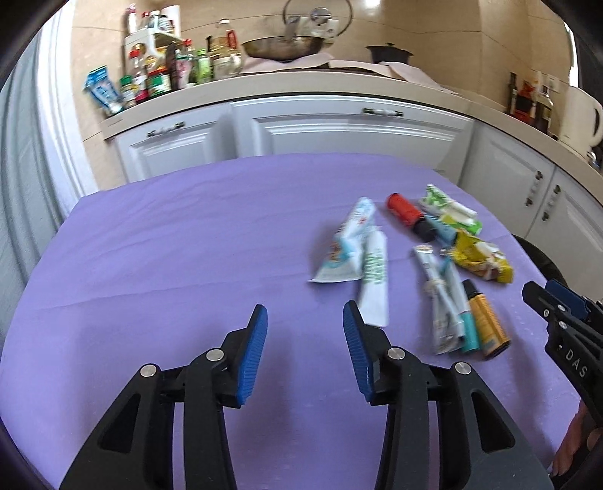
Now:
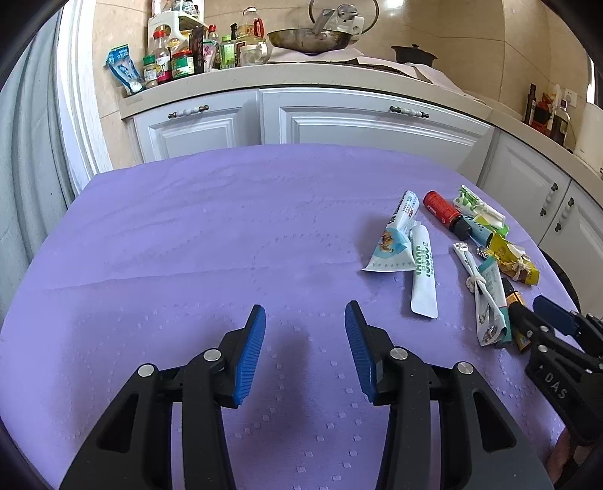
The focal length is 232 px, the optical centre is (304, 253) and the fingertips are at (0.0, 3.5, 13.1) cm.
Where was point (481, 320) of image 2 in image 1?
[439, 327]
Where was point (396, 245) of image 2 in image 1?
[342, 255]
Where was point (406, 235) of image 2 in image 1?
[359, 242]
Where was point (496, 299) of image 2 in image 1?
[457, 303]
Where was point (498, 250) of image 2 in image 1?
[465, 249]
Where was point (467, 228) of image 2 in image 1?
[430, 229]
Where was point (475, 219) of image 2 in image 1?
[441, 218]
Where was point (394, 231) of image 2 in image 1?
[340, 241]
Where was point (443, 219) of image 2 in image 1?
[405, 221]
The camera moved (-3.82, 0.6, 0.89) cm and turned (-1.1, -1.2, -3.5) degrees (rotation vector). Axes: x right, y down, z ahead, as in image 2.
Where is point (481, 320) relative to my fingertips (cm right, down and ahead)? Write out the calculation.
Same point in image 1: (439, 327)
Lens distortion: too large to triangulate
Depth by eye ≈ 13.7 cm
Right of the camera ≈ 13.9 cm
Down from the camera ≈ 5.3 cm
From the fingertips = (right, down, depth) − fingertips = (13.9, 5.3, 13.7) − (0.0, 3.5, 13.1) = (13.9, 1.8, 0.6) cm
Between the fingers? no
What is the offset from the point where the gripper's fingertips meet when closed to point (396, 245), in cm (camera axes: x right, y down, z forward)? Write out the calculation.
Same point in image 1: (342, 255)
Lens distortion: too large to triangulate
Depth by eye ≈ 17.2 cm
Right of the camera ≈ 7.2 cm
Down from the camera ≈ -0.6 cm
From the fingertips = (right, down, depth) − fingertips = (7.2, -0.6, 17.2) − (0.0, 3.5, 13.1) = (7.2, -4.1, 4.1) cm
Between the fingers? no
